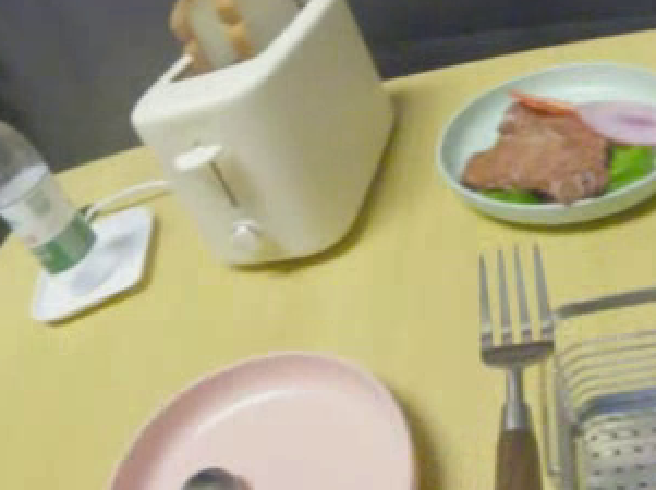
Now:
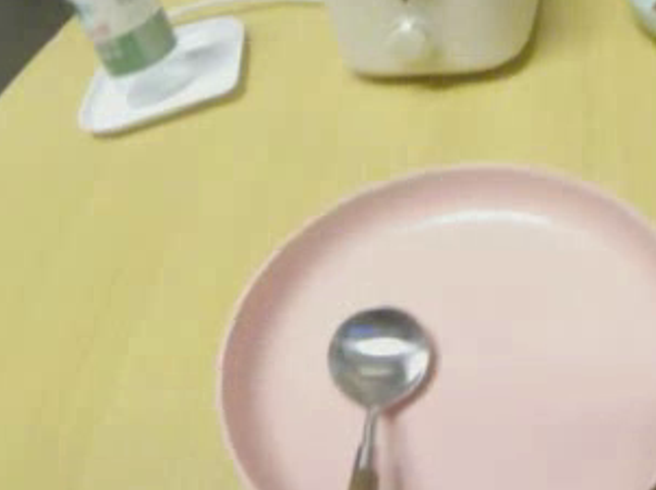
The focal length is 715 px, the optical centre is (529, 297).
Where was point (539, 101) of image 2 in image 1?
[361, 276]
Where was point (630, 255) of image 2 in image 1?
[386, 417]
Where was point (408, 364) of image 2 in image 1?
out of view
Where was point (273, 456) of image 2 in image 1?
out of view
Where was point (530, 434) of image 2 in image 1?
out of view
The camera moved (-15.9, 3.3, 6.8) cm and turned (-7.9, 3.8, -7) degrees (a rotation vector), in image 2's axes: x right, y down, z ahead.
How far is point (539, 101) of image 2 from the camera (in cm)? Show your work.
Same point in image 1: (361, 276)
Lens distortion: too large to triangulate
Depth ≈ 43.8 cm
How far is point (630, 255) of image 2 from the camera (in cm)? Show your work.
Same point in image 1: (386, 417)
Lens distortion: too large to triangulate
Depth ≈ 32.5 cm
